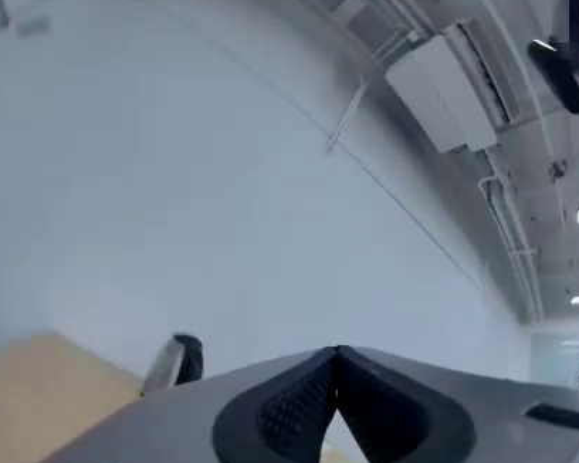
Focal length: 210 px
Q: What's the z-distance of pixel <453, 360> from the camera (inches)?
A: Estimated at 54.3 inches.
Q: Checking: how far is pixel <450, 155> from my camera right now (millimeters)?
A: Roughly 2008 millimeters.
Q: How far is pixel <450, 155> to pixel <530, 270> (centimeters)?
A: Around 213.4 centimeters.
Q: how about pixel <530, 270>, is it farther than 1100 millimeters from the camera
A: yes
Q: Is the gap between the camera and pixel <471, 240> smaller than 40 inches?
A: no
